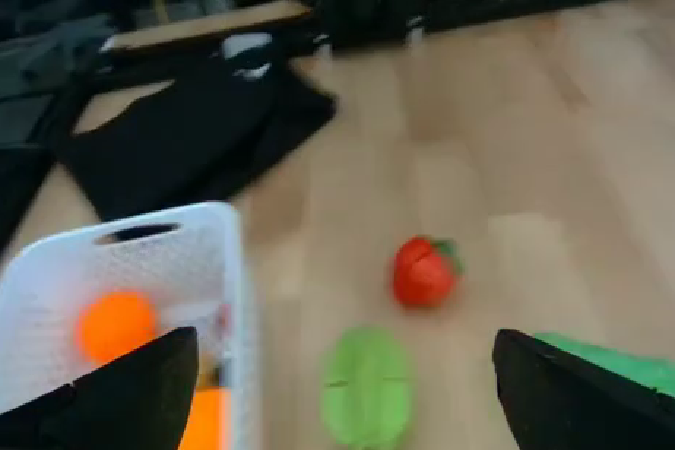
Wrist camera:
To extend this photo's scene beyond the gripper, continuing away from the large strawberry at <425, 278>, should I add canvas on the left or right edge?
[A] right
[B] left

[B]

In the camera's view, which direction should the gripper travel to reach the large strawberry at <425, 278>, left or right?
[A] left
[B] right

[B]

